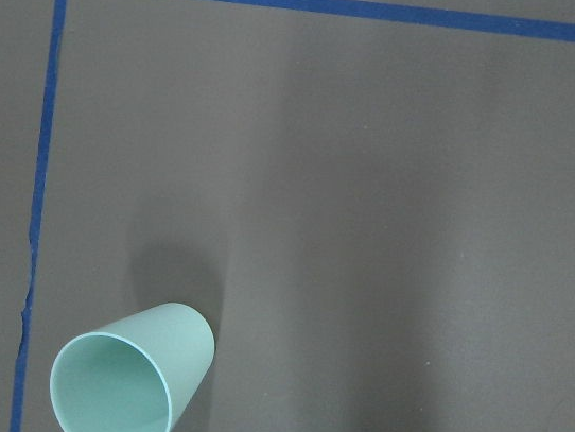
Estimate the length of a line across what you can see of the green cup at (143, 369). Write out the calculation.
Real size ≈ 9.1 cm
Edge pixels: (52, 369), (207, 369)
Apparent size = 207 - 52 = 155 px
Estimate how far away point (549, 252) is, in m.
0.29
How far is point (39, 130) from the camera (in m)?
0.36
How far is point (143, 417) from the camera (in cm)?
30.5
